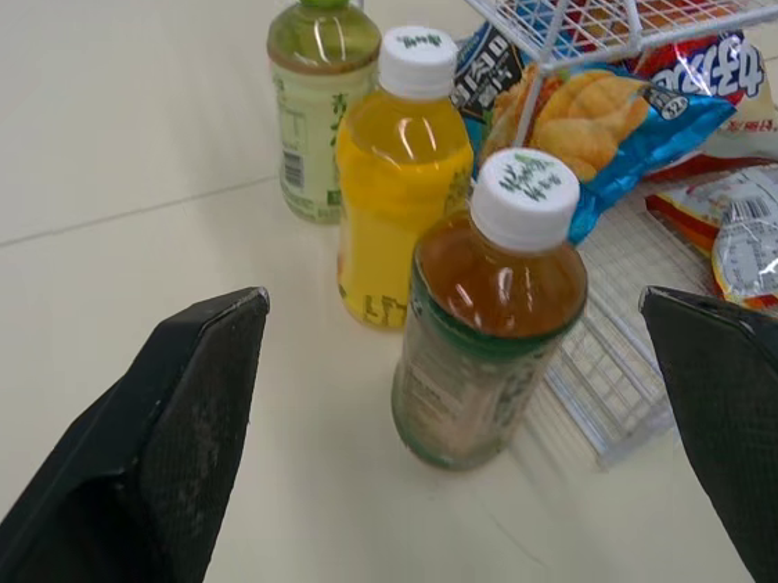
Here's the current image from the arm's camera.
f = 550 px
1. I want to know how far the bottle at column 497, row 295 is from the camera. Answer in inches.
roughly 6.8 inches
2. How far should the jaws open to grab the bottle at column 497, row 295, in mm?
roughly 56 millimetres
